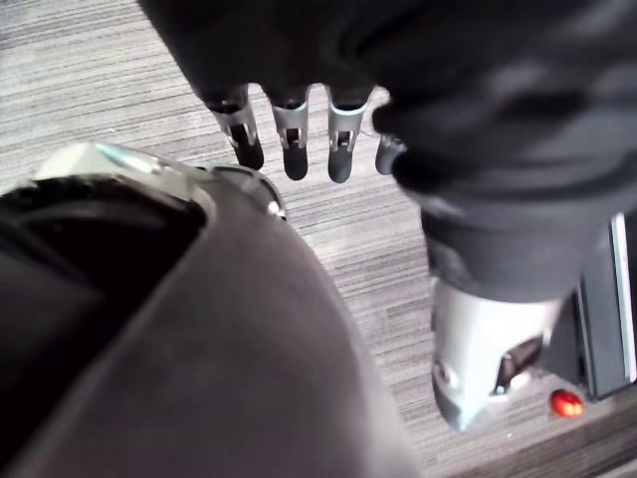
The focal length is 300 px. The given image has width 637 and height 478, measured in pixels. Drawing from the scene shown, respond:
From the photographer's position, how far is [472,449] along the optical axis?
0.716 metres

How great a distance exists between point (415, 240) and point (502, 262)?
582 mm

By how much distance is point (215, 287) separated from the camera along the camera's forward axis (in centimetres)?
8.4

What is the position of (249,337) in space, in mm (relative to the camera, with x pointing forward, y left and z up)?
(75, 20, -22)

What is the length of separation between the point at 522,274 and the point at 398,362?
0.651 meters

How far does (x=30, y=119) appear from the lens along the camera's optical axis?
524mm

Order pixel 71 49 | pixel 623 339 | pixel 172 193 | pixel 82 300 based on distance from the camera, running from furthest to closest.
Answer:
1. pixel 623 339
2. pixel 71 49
3. pixel 172 193
4. pixel 82 300

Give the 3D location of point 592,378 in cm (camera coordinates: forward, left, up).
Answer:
(71.7, -63.2, -31.4)

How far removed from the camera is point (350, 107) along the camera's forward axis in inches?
5.43

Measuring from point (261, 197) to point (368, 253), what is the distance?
48.2 cm

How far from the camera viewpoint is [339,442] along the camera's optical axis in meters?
0.067

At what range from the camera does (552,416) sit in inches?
28.92

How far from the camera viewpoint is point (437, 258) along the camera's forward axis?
0.078m

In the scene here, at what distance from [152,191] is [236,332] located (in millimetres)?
66

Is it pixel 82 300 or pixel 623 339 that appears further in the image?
pixel 623 339

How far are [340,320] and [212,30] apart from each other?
0.288 feet

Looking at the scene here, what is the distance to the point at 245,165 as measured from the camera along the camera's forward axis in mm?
176

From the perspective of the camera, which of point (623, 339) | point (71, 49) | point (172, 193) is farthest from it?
point (623, 339)

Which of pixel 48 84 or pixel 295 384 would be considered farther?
pixel 48 84

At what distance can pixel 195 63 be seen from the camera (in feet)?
0.286

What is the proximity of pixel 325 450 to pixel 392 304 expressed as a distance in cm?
60.1

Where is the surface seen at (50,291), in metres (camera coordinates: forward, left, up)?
(0.065, 0.060, -0.010)

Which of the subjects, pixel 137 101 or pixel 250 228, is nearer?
pixel 250 228
